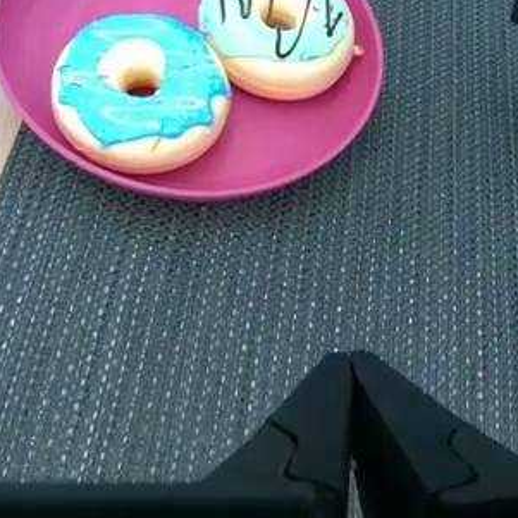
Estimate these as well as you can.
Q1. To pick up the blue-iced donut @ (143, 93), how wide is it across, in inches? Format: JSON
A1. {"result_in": 3.1}

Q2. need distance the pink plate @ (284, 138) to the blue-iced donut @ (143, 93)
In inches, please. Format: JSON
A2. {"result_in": 2.9}

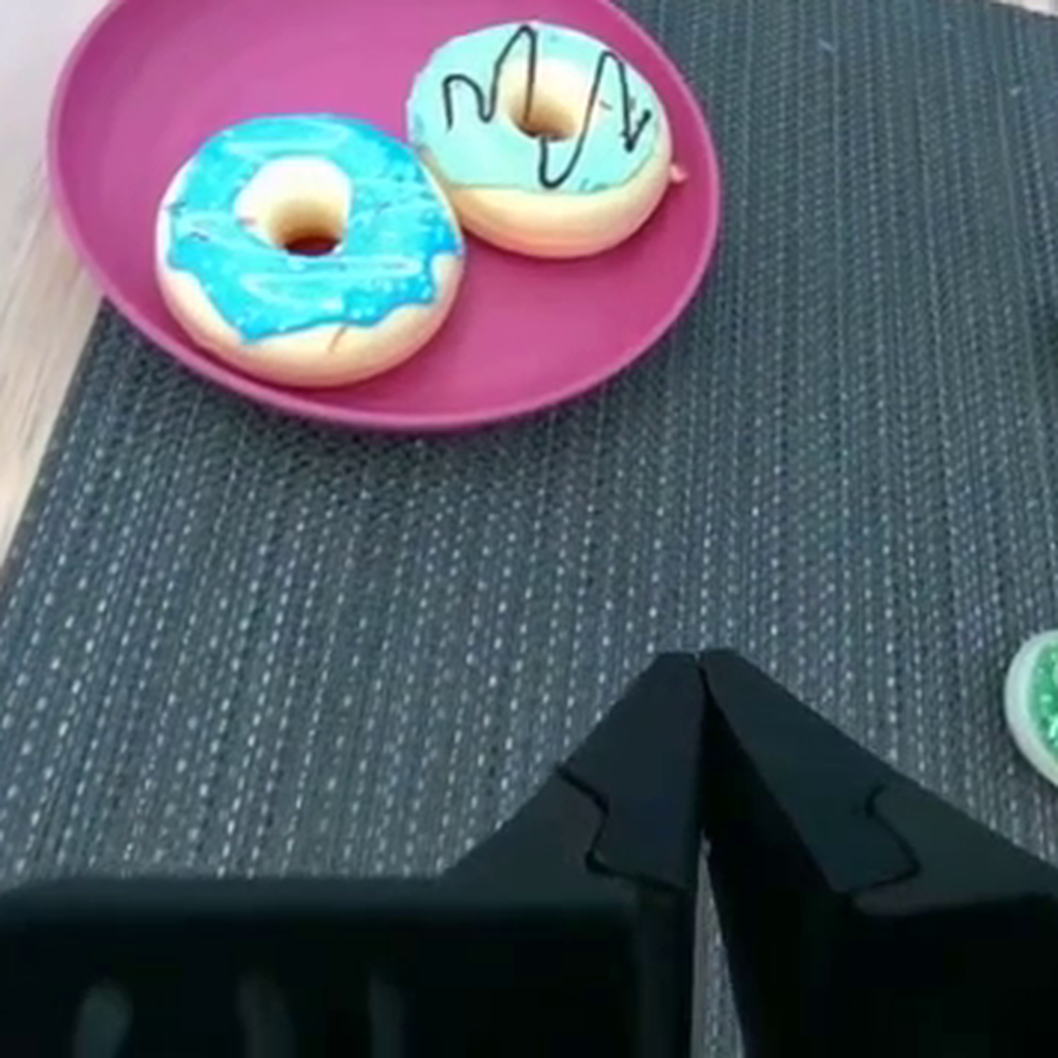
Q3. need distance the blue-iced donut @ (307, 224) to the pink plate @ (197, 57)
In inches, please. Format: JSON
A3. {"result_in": 3.1}

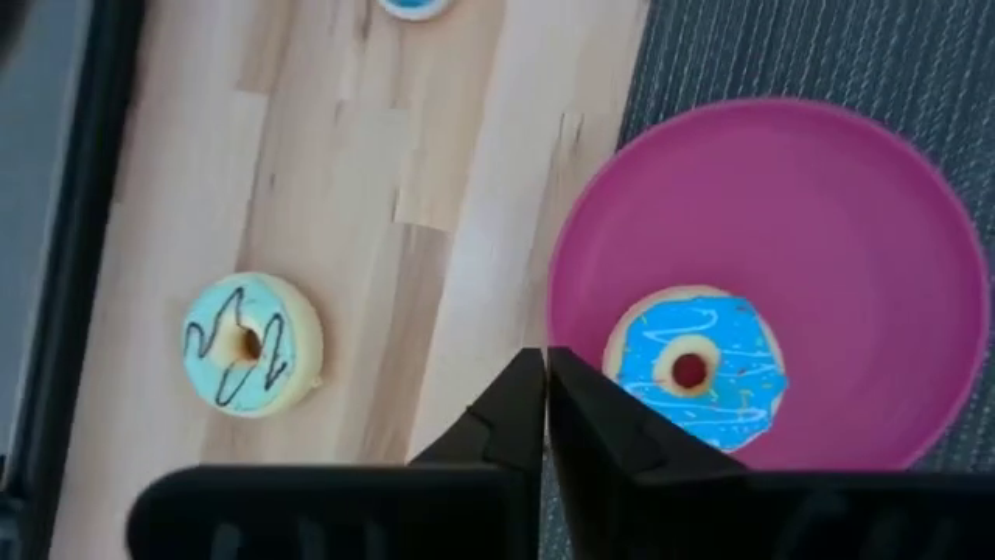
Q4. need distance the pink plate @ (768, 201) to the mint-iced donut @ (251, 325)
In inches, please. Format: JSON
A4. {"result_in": 10.8}

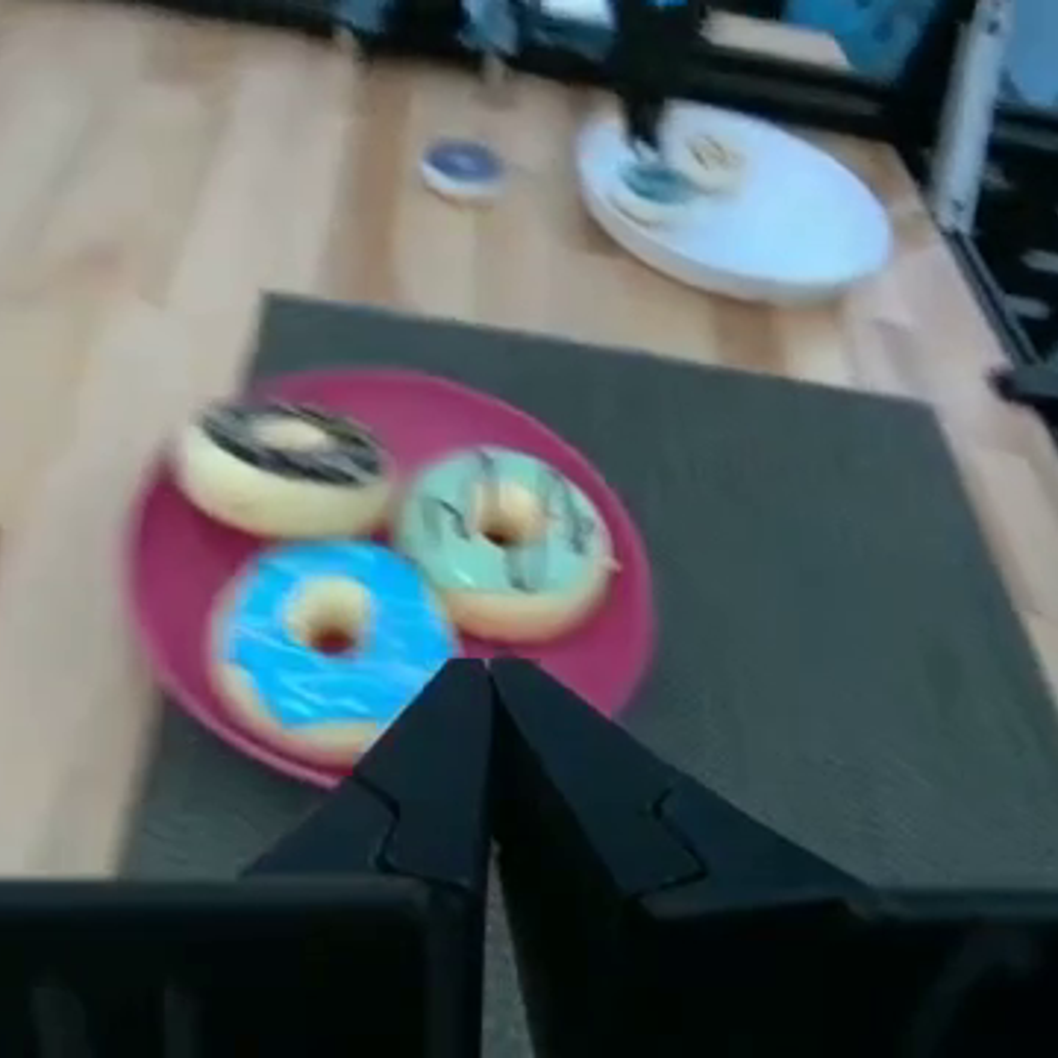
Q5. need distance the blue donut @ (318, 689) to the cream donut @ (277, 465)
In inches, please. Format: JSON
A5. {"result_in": 3.1}

